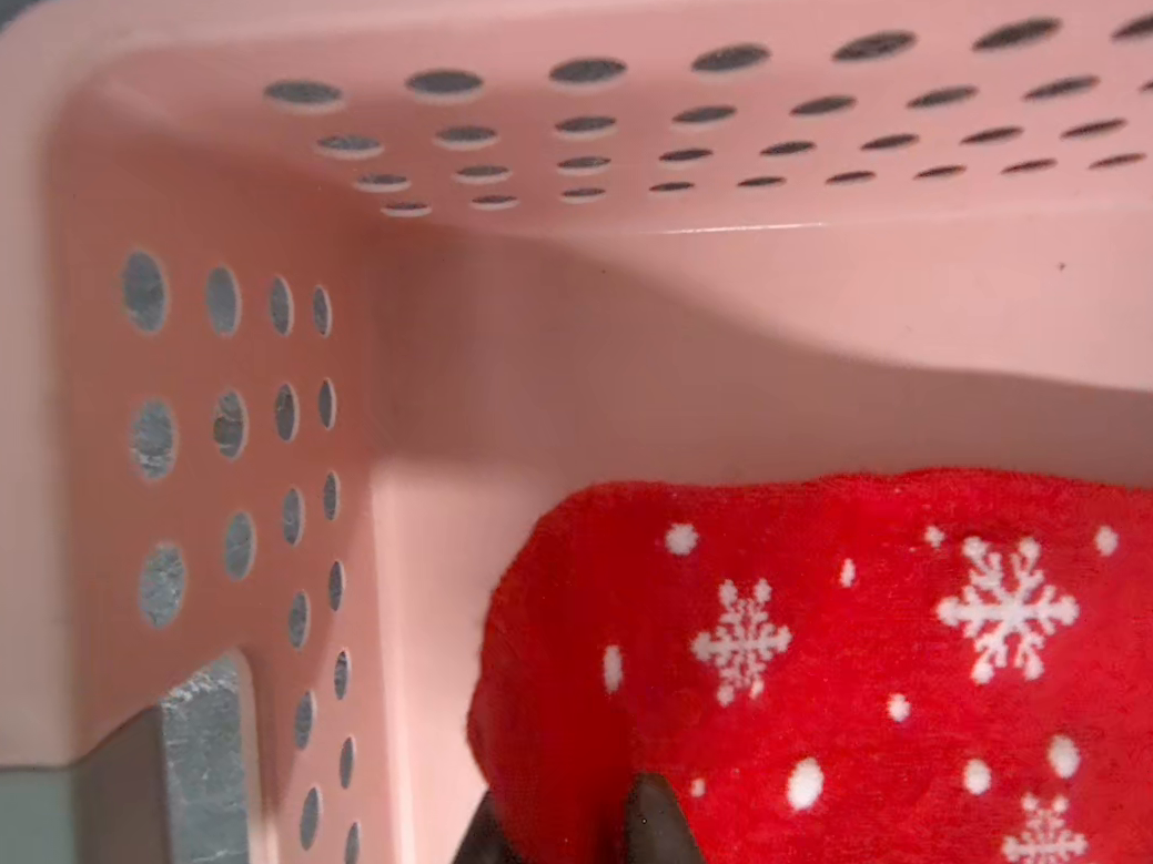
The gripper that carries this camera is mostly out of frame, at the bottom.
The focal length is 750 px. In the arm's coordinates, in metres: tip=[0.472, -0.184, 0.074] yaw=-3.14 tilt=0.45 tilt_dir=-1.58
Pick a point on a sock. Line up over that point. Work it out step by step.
Sock: pixel (951, 695)
Where the gripper would land: (573, 830)
Offset right in the image ≈ 0.065 m
Offset up in the image ≈ 0.004 m
Image right, in the arm's axes = (cos(yaw), sin(yaw)) = (cos(-3.14), sin(-3.14)) = (-1.000, -0.002)
Image up, in the arm's axes = (-sin(yaw), cos(yaw)) = (0.002, -1.000)
Move = offset right * image right + offset up * image up = 0.065 * (-1.000, -0.002) + 0.004 * (0.002, -1.000) = (-0.065, -0.004) m
Target = tip + move = (0.472, -0.184) + (-0.065, -0.004) = (0.407, -0.188) m
Length of the move = sqrt((-0.065)^2 + (-0.004)^2) = 0.065 m
Already lined up (within 0.02 m)? 0.065 >= 0.02, so no
